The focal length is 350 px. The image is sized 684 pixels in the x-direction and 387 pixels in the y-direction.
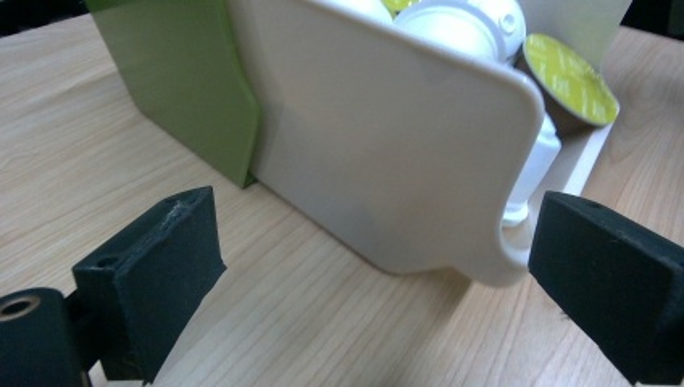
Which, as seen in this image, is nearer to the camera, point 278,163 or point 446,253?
point 446,253

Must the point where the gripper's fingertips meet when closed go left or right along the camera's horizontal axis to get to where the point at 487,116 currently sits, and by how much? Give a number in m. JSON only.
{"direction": "right", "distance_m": 0.022}

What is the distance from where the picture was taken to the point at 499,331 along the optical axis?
0.497ft

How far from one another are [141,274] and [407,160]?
7.0cm

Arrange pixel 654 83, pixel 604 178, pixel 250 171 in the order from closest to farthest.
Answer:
1. pixel 250 171
2. pixel 604 178
3. pixel 654 83

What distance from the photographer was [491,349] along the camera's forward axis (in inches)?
5.76

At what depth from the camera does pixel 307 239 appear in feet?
0.592

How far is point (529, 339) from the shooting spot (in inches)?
5.88

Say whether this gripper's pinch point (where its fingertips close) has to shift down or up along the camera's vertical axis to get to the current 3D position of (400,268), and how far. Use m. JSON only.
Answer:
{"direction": "down", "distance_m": 0.026}

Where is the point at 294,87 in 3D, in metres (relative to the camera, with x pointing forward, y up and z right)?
(0.120, 0.036, -0.016)

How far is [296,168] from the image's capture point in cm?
16.2

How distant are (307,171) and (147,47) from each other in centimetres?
10.5

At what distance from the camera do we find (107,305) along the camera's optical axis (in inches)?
2.35

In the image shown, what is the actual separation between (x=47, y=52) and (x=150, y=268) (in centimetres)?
35.0

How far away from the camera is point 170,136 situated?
23.2cm

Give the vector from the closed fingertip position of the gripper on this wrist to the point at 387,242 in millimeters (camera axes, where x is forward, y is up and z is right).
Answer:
(36, -13, 10)

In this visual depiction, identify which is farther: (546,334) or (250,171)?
(250,171)

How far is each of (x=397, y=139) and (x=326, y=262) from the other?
9.2cm

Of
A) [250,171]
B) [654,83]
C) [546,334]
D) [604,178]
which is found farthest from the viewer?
[654,83]

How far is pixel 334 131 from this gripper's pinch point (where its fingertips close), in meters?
0.031

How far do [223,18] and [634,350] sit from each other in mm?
143

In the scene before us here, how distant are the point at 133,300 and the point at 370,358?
0.106 meters

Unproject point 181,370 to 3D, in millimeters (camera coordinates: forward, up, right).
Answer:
(139, -70, -64)

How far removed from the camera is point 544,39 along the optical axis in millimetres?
163

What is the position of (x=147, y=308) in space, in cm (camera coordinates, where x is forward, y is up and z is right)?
(6.6, -2.2, -3.7)

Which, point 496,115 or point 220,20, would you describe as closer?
point 496,115

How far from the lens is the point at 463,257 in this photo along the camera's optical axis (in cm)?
12.3
